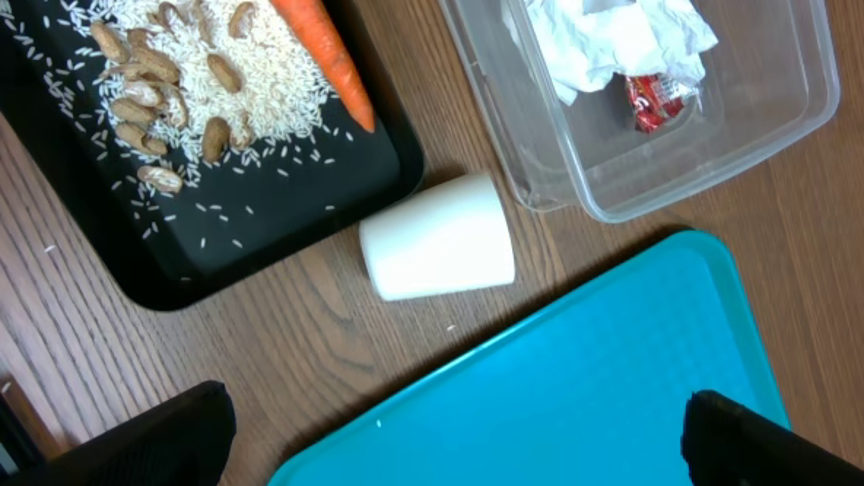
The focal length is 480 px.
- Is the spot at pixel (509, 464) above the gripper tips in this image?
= No.
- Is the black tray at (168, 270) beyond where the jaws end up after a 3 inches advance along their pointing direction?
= Yes.
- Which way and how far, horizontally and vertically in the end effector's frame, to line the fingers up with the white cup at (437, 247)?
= Left: 0.5 inches and down: 2.1 inches.
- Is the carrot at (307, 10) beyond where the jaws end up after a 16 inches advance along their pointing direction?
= No.
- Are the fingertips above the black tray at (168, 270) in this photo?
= No.
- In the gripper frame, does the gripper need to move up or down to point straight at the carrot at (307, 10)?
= Up.
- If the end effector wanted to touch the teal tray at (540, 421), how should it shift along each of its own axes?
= Right: 2.6 inches, down: 8.9 inches and forward: 8.2 inches.
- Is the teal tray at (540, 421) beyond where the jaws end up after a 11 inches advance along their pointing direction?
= No.
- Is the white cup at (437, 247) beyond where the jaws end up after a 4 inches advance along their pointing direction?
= Yes.
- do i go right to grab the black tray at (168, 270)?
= No.
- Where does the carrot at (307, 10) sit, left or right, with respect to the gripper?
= left
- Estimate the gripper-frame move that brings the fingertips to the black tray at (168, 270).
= Left: 7.2 inches, down: 3.0 inches and forward: 7.4 inches.
